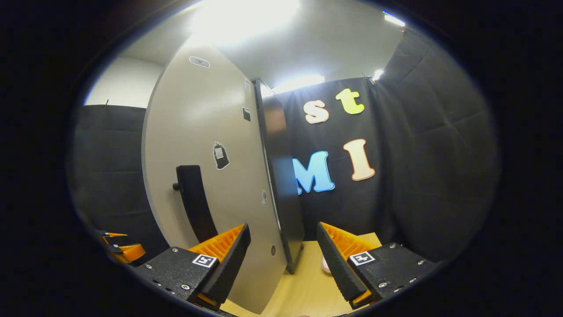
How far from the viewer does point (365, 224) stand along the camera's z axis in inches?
28.44

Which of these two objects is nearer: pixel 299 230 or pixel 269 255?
pixel 269 255

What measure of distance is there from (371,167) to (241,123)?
83.5 cm

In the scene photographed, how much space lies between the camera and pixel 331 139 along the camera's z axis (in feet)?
2.960

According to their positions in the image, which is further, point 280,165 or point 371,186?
point 371,186

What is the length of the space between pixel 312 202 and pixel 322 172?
0.220m

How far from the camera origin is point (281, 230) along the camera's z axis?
1.320ft

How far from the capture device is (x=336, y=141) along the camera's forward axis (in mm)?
889

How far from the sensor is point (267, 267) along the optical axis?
0.870ft

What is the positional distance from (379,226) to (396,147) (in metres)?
0.606

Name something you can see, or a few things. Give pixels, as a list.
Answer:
- pale plush toy [325, 265]

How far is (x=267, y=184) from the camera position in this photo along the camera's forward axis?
404 mm

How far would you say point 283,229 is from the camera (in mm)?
400

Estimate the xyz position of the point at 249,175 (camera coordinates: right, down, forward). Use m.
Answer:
(-0.076, 0.034, 0.320)

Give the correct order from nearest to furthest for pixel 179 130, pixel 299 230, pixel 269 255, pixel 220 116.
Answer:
1. pixel 179 130
2. pixel 220 116
3. pixel 269 255
4. pixel 299 230

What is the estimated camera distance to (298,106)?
3.455 feet

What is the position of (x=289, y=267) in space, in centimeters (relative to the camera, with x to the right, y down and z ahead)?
(2.8, 46.2, 39.3)

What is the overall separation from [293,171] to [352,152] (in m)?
0.462
